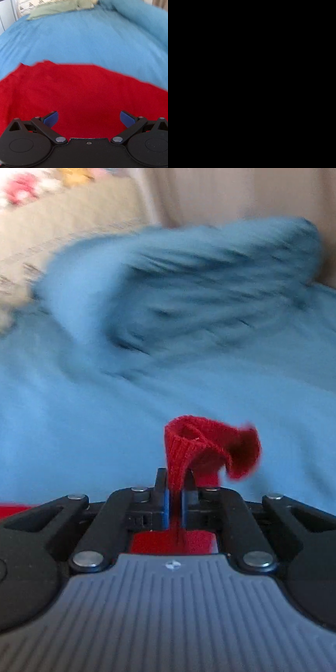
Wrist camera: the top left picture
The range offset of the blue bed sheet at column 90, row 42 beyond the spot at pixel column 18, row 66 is 6 cm.
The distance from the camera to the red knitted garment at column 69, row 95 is 20 cm.
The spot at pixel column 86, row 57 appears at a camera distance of 28 cm.
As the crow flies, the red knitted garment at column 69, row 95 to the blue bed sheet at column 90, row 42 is 23 cm.
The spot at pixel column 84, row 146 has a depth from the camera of 5 cm.
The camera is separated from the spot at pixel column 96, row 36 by 37 cm.
